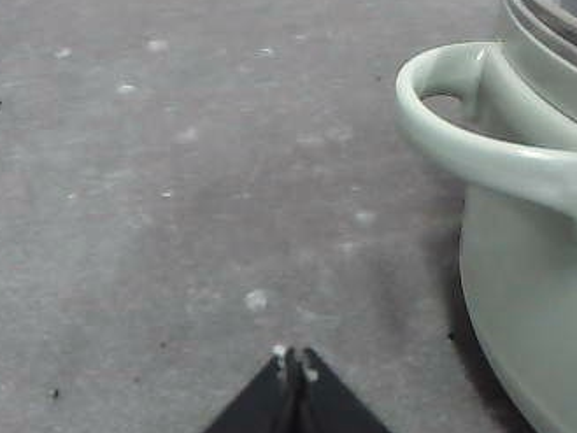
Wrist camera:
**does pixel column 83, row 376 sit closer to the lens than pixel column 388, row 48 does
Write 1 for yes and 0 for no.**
1

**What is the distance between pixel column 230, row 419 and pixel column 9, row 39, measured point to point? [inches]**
21.7 inches.

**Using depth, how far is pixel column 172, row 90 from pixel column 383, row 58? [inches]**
5.5 inches.

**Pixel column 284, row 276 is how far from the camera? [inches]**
13.5 inches.

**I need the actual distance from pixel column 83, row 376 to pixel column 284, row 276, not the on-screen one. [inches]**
3.7 inches.

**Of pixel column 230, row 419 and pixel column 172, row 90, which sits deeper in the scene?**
Pixel column 172, row 90.

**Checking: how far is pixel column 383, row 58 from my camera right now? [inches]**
20.8 inches.

